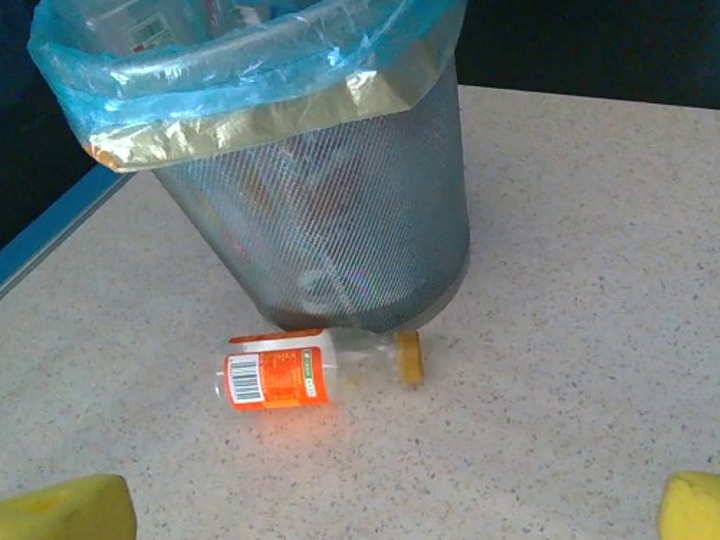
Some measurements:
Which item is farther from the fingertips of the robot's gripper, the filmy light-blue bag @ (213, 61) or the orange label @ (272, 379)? orange label
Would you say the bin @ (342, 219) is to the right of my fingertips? no
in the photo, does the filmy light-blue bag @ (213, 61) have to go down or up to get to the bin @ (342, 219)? down
